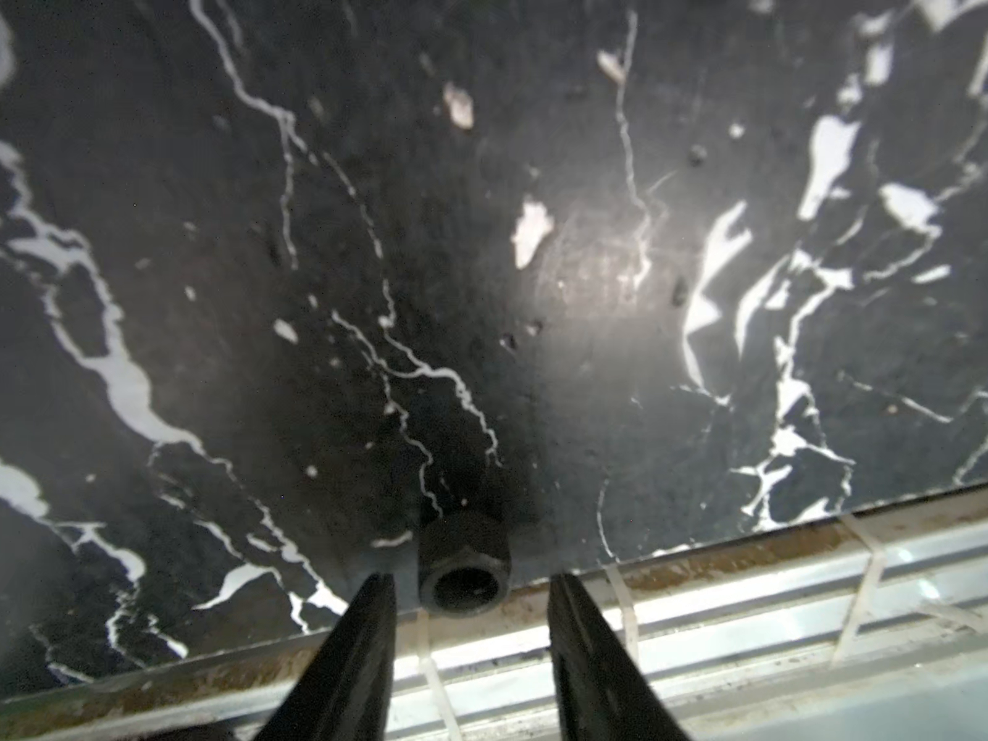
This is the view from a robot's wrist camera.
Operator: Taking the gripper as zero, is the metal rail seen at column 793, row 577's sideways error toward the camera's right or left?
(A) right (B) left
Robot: A
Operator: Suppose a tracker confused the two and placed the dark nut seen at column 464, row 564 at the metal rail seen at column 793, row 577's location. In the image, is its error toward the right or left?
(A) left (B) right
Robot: B
